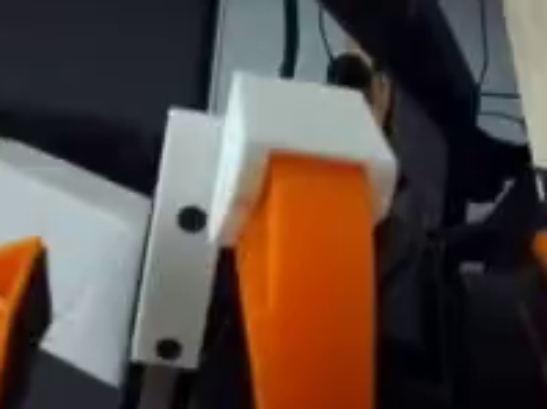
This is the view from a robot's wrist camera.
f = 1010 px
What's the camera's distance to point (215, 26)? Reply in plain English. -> Estimated at 11.3 feet.
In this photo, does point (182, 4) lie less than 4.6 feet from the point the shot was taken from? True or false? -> False
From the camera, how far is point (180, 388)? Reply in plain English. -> Roughly 1.0 feet.
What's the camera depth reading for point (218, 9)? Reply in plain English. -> Depth: 11.5 feet.
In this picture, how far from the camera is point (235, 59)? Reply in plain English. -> Looks like 11.0 feet.
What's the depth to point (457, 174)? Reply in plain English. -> Approximately 2.4 feet.
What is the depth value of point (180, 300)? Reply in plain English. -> The depth is 0.9 feet.
